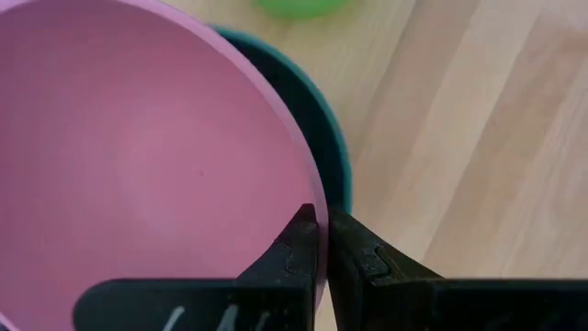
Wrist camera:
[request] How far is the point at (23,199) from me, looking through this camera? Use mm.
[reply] 126 millimeters.
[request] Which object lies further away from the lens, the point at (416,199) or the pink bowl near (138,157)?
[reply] The point at (416,199).
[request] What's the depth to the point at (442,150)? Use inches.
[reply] 9.8 inches.
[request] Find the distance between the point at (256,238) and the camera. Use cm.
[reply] 12.6 centimeters.
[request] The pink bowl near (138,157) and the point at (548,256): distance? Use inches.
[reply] 12.5 inches.
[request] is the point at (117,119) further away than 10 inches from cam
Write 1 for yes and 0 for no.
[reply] 0
